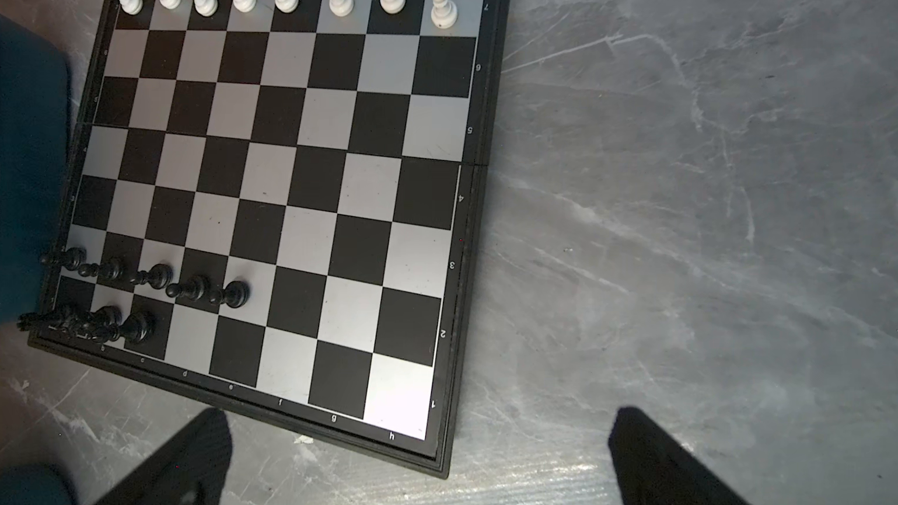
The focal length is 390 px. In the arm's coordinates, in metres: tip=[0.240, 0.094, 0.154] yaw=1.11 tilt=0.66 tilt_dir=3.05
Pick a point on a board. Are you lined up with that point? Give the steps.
Board: pixel (282, 149)
Where the gripper would land if lowered vertically: (480, 328)
Error right in the picture ≈ -0.123 m
Error up in the picture ≈ 0.105 m
Picture right, in the arm's axes = (cos(yaw), sin(yaw)) = (cos(1.11), sin(1.11)) = (0.445, 0.896)
Picture up, in the arm's axes = (-sin(yaw), cos(yaw)) = (-0.896, 0.445)
Move = error right × picture right + error up × picture up = -0.123 × (0.445, 0.896) + 0.105 × (-0.896, 0.445) = (-0.149, -0.063) m
Target = tip + move = (0.240, 0.094) + (-0.149, -0.063) = (0.091, 0.031) m
Length of the move = √((-0.149)² + (-0.063)²) = 0.162 m
Lined up (within 0.02 m)? 0.162 ≥ 0.02, so no
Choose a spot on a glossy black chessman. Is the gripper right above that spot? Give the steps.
Glossy black chessman: pixel (192, 291)
Where the gripper would land if lowered vertically: (480, 328)
Error right in the picture ≈ -0.176 m
Error up in the picture ≈ 0.021 m
Picture right, in the arm's axes = (cos(yaw), sin(yaw)) = (cos(1.11), sin(1.11)) = (0.445, 0.896)
Picture up, in the arm's axes = (-sin(yaw), cos(yaw)) = (-0.896, 0.445)
Move = error right × picture right + error up × picture up = -0.176 × (0.445, 0.896) + 0.021 × (-0.896, 0.445) = (-0.097, -0.148) m
Target = tip + move = (0.240, 0.094) + (-0.097, -0.148) = (0.143, -0.054) m
Length of the move = √((-0.097)² + (-0.148)²) = 0.177 m
Lined up (within 0.02 m)? 0.177 ≥ 0.02, so no
